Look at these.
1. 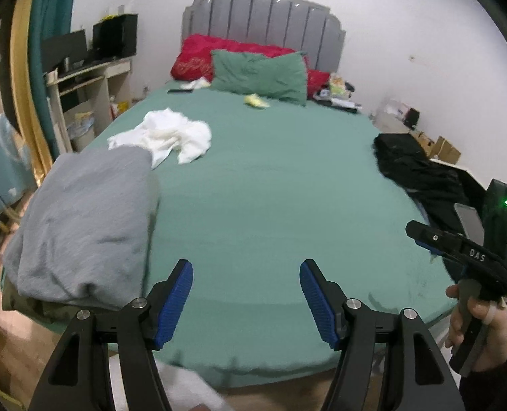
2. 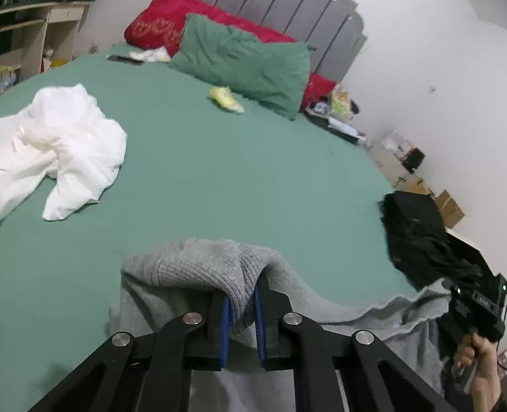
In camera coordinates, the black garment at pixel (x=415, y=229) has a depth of 62.0 cm.
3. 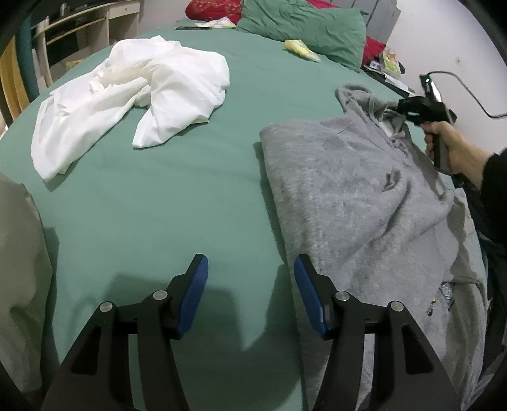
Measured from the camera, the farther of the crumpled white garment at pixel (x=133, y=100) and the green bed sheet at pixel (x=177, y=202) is the crumpled white garment.
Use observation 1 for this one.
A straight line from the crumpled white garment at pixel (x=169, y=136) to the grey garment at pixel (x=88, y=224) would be 38.8 cm long.
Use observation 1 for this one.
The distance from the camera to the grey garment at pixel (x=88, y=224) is 18.4 cm.
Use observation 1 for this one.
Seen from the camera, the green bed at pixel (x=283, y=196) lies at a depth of 44.3 cm.
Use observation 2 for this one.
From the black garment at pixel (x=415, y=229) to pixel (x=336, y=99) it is 95.3 cm.
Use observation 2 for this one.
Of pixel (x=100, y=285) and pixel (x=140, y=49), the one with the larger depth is pixel (x=140, y=49).
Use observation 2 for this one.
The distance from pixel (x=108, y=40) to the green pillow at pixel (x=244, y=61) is 118.0 cm.
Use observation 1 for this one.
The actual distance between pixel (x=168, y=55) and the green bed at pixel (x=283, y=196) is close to 187.5 cm.
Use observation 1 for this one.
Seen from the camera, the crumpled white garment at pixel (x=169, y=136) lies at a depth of 50.9 cm.
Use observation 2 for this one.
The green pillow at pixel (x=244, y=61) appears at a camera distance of 91.5 cm.
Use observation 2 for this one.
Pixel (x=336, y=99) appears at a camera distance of 125.6 cm.
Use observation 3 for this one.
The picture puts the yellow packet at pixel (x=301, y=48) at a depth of 50.5 cm.
